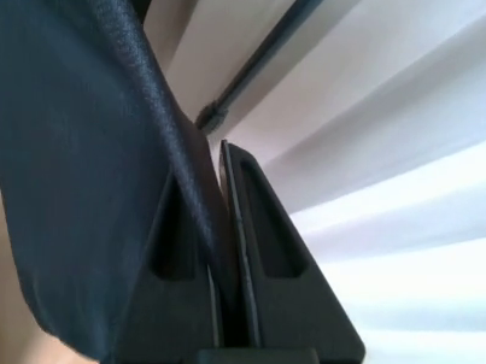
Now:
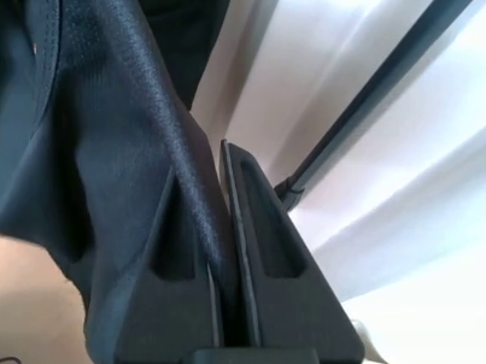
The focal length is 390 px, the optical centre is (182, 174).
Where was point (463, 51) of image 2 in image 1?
[381, 0]
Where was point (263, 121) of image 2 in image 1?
[209, 47]
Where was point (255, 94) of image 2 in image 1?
[203, 20]
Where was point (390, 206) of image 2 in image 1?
[310, 139]
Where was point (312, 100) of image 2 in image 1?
[253, 32]
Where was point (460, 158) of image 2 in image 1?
[368, 100]
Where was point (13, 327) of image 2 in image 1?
out of view
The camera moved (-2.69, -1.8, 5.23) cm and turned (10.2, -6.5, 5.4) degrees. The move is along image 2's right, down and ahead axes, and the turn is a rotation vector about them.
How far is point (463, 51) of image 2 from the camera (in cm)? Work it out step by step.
In image 1: (381, 0)
Lens distortion: too large to triangulate
Depth by eye ≈ 40.6 cm
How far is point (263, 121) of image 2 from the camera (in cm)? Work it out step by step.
In image 1: (209, 47)
Lens distortion: small
Corrected for the turn = (209, 47) rotated by (-10.2, 6.5, -5.4) degrees = (243, 115)
Parallax in x = 243 - 263 = -20 px
Pixels from centre = 243 - 182 = 61 px
Depth = (focal length * move right - pixels from centre * move ahead) / parallax = (390 * (-2.69) - 61 * 5.23) / (-20) = (-1049.1 - 319.03) / (-20) = -1368.13 / (-20) = 68.4 cm
